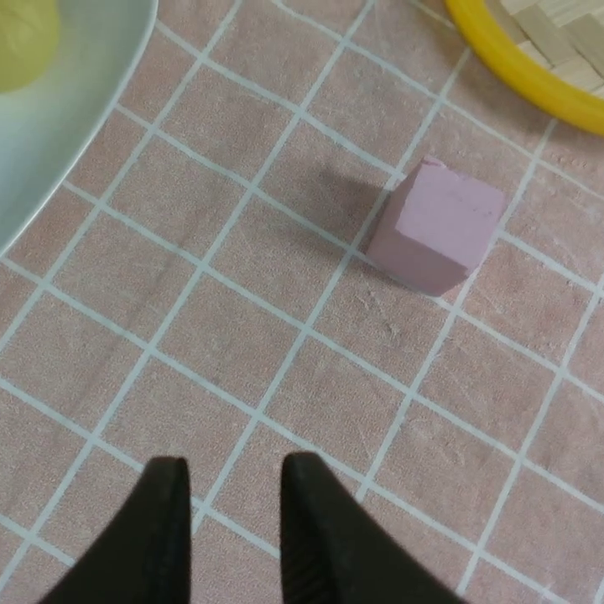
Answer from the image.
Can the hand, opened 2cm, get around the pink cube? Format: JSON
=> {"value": false}
